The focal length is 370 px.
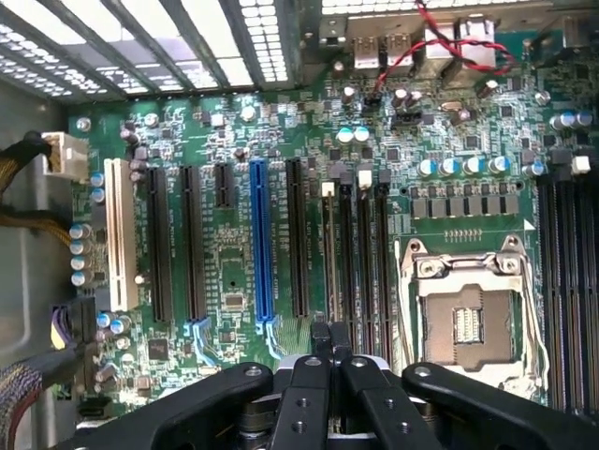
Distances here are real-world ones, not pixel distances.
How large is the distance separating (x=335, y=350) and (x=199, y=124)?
15.5 cm

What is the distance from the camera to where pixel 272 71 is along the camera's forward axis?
0.625 feet

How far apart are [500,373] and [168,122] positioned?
242 millimetres

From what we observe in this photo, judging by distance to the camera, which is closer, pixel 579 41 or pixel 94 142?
pixel 579 41

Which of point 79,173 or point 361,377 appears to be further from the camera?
point 79,173

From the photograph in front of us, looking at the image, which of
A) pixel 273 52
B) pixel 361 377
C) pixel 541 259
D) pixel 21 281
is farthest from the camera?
pixel 541 259

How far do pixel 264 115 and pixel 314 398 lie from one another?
6.69 inches

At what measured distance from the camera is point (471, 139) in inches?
8.33

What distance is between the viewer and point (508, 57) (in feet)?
0.683

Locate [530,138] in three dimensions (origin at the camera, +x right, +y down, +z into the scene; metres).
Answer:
(0.134, -0.053, 0.211)

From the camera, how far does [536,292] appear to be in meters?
0.210

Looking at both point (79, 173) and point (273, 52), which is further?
point (79, 173)

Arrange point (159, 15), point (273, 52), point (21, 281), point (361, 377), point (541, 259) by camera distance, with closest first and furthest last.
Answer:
point (361, 377) < point (159, 15) < point (273, 52) < point (21, 281) < point (541, 259)

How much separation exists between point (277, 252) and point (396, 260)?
69 millimetres

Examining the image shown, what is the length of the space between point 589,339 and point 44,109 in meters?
0.338

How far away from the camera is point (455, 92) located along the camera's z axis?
21.2 cm

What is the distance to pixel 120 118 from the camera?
8.65 inches

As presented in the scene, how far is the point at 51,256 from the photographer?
0.685 feet

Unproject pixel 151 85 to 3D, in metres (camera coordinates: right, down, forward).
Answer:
(-0.083, -0.080, 0.205)

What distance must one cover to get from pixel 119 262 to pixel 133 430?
147 mm

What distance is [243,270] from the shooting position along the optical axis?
217 mm

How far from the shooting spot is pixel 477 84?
211 mm

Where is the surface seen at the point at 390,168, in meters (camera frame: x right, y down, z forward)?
(0.053, -0.035, 0.214)
